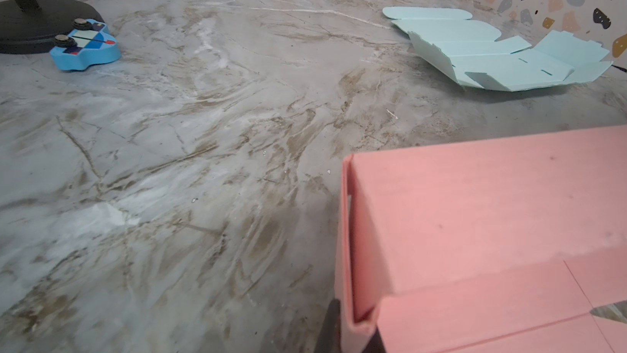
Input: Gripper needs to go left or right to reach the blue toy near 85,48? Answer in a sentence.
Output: Relative to the gripper, the blue toy near 85,48 is on the left.
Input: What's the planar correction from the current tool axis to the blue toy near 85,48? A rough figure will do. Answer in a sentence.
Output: Aligning the claw with the blue toy near 85,48 in gripper coordinates takes 26 centimeters to the left and 7 centimeters up.
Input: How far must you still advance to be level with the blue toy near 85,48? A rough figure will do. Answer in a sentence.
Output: The fingertips would draw even with the blue toy near 85,48 after a forward move of 23 centimeters.
